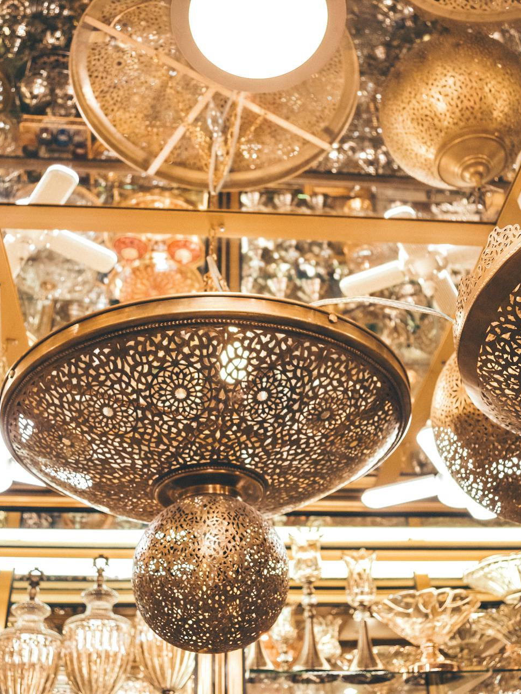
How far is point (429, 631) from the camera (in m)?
2.592
